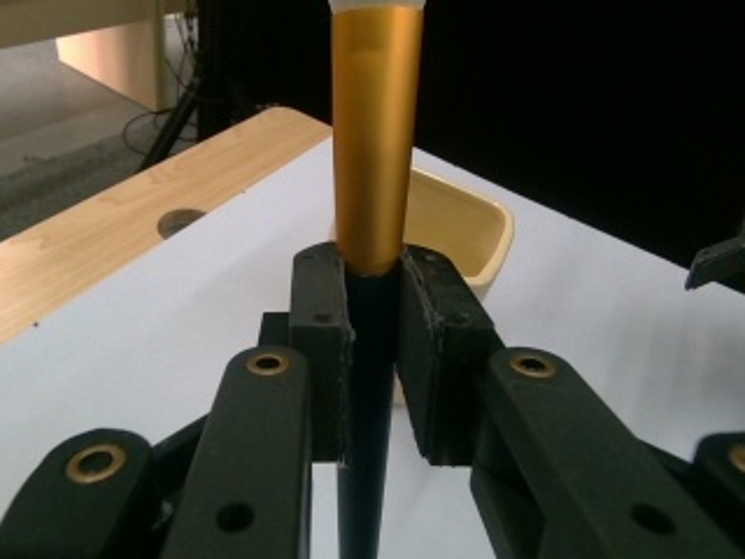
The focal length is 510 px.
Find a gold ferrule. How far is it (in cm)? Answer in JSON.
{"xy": [375, 40], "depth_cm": 7.7}
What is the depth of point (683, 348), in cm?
38.4
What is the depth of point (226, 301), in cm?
34.5
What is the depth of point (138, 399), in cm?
28.4
